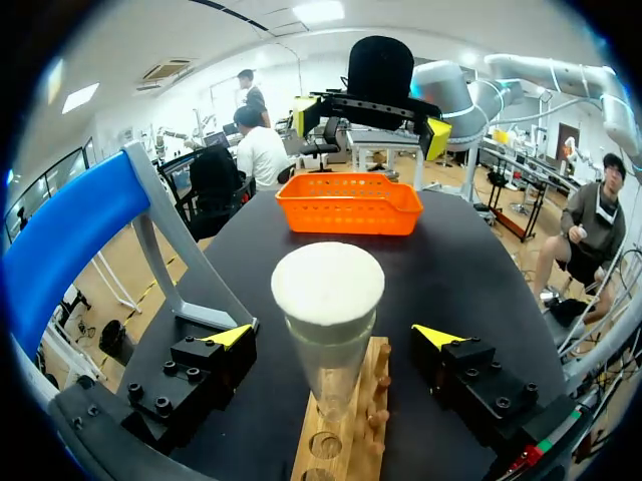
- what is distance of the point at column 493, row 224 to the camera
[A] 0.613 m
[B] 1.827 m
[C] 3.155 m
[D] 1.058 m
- B
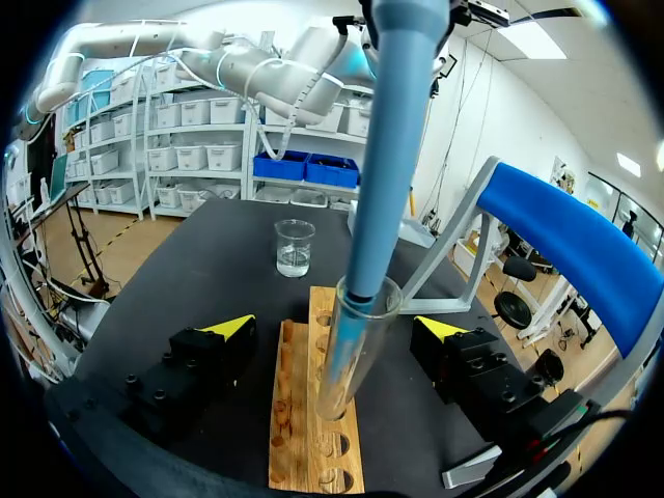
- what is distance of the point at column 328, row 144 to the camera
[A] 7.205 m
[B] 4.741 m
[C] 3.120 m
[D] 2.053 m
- D
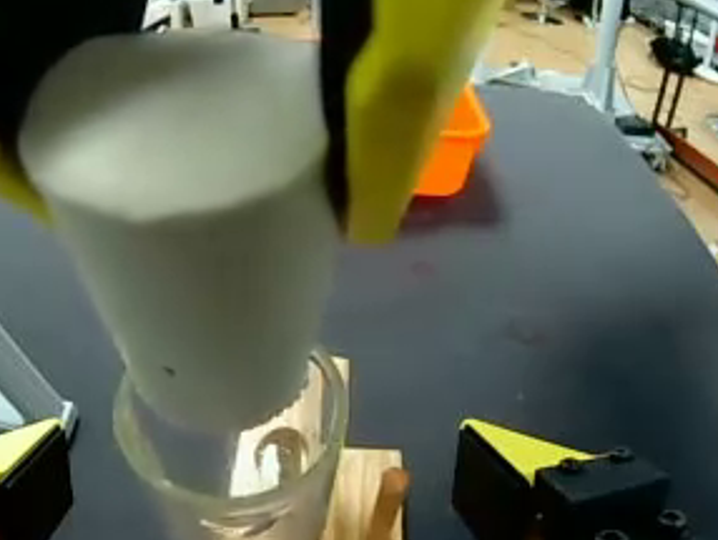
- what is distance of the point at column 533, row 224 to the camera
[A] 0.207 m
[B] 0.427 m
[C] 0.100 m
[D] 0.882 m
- B
